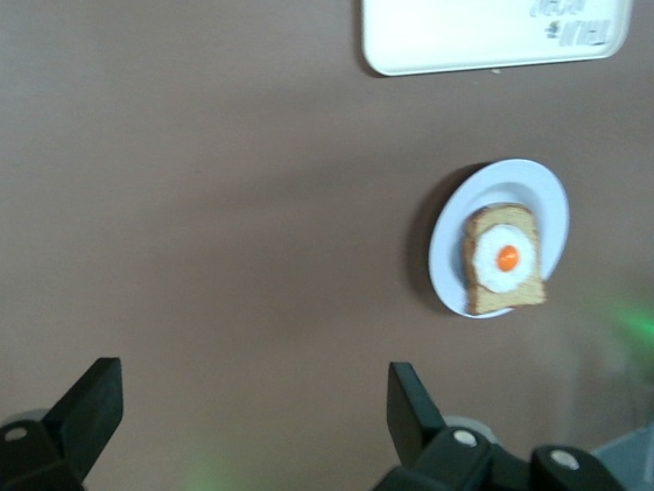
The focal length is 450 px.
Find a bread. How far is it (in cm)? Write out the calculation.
Pixel: (510, 217)
Opposite edges: (496, 206), (508, 306)
Size in pixels = √((508 - 496)² + (306 - 206)²) = 101 px
Physical size ≈ 13.7 cm
Distance from the camera = focal length · physical size / size in pixels = 450 · 13.7 / 101 = 61.0 cm
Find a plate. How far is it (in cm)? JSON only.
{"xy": [515, 181], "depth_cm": 57.5}
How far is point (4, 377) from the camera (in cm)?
47.3
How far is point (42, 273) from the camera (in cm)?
45.7
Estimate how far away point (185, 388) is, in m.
0.543
